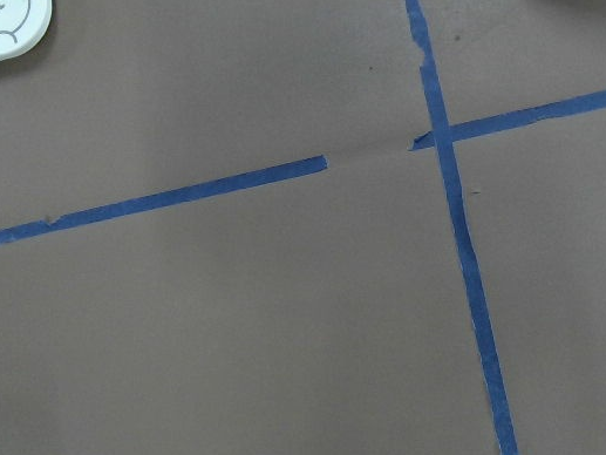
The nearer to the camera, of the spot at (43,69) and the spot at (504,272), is the spot at (504,272).
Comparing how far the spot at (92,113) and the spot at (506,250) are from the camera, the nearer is the spot at (506,250).
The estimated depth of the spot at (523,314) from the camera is 303 mm.
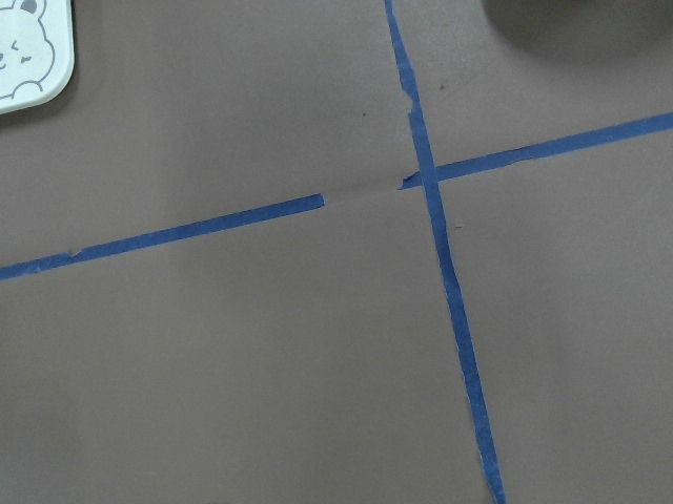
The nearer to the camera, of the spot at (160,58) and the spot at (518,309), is the spot at (518,309).
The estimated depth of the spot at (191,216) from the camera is 349 mm.
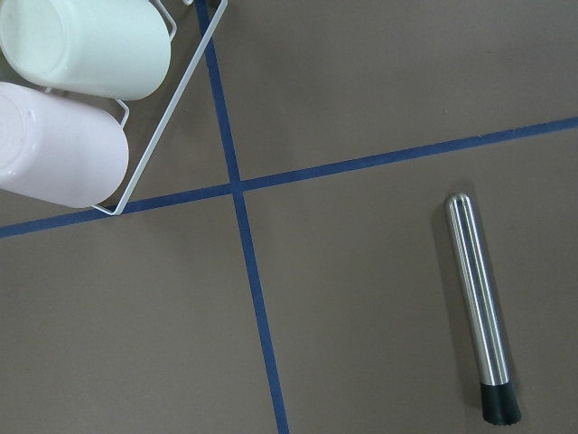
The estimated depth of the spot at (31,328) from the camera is 384 mm.
